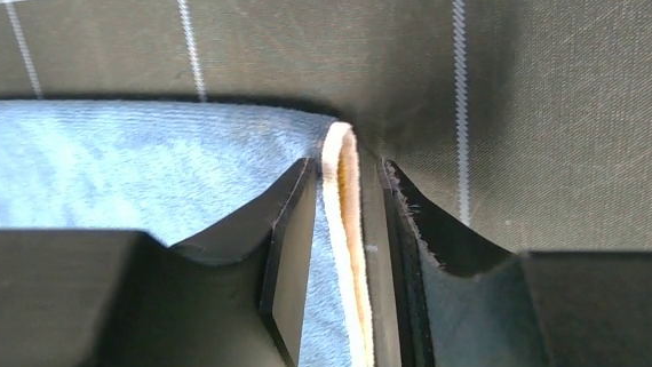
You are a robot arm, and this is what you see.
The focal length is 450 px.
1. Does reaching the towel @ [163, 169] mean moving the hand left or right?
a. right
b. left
b
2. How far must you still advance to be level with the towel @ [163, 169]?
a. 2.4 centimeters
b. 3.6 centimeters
a
